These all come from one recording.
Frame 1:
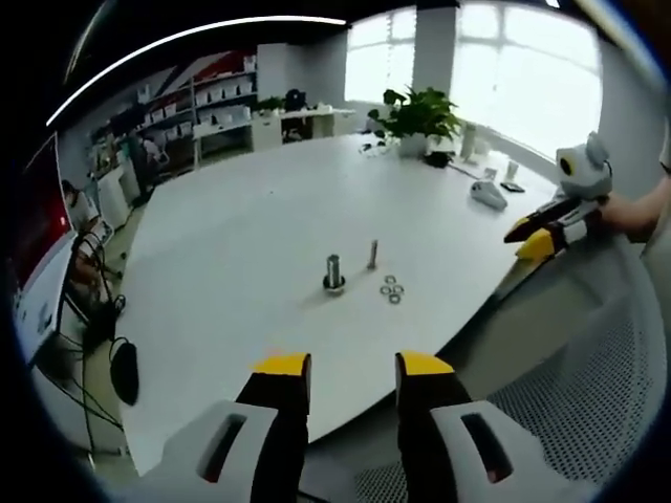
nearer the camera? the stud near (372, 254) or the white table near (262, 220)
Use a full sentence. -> Out of the stud near (372, 254) and the white table near (262, 220), closest to the camera is the stud.
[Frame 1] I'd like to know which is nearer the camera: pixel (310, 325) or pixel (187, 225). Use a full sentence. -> Of pixel (310, 325) and pixel (187, 225), the shallower in depth is pixel (310, 325).
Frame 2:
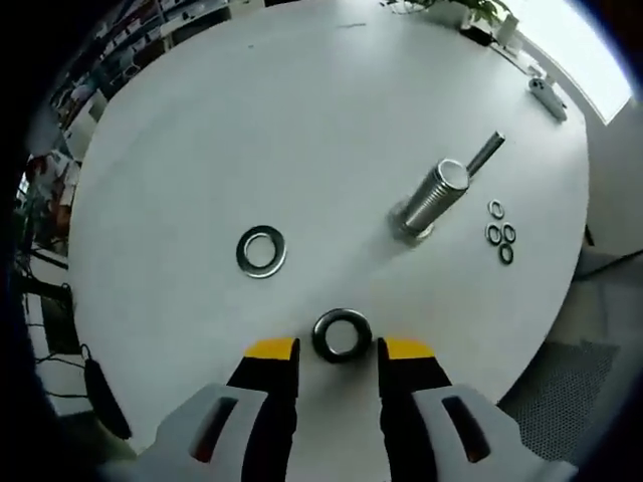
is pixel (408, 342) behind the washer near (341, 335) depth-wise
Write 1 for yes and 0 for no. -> 0
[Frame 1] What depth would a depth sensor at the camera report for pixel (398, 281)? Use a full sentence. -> Measured from the camera, pixel (398, 281) is 37.4 centimeters away.
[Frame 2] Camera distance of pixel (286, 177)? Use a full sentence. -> The distance between the lens and pixel (286, 177) is 15.5 centimeters.
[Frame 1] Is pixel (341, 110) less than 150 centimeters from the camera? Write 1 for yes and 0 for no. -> 0
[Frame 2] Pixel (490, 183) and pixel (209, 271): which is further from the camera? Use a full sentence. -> Comparing how far pixel (490, 183) and pixel (209, 271) are from the camera, the farther is pixel (490, 183).
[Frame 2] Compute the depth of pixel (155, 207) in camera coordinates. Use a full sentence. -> From where the picture was taken, pixel (155, 207) is about 15.0 centimeters away.
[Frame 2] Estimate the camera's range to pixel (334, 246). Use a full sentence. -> In camera coordinates, pixel (334, 246) has a depth of 14.1 centimeters.
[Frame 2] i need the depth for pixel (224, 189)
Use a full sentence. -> The camera sees pixel (224, 189) at a depth of 15.3 centimeters.
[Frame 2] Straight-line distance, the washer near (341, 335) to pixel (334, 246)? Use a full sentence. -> The real-world distance between the washer near (341, 335) and pixel (334, 246) is approximately 5.9 centimeters.
